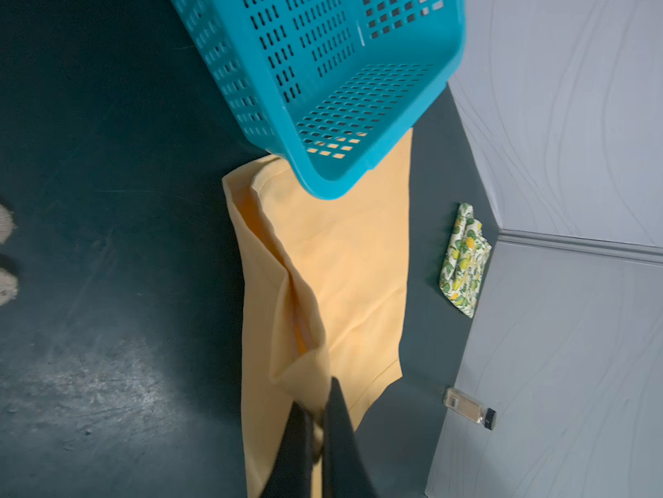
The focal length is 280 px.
Query: Distance, the teal basket at (329, 86) to the point at (415, 470)? Use mm. No need to be exact. Reply in plain English.
Result: Somewhere around 765 mm.
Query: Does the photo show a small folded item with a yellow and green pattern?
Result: Yes, it does.
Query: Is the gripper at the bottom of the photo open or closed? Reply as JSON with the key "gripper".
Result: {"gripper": "closed"}
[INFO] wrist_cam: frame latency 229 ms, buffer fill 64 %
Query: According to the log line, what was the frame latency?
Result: 229 ms
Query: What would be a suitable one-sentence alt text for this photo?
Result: A dark gripper pinches a pale orange cloth on a dark surface beside a teal plastic basket.
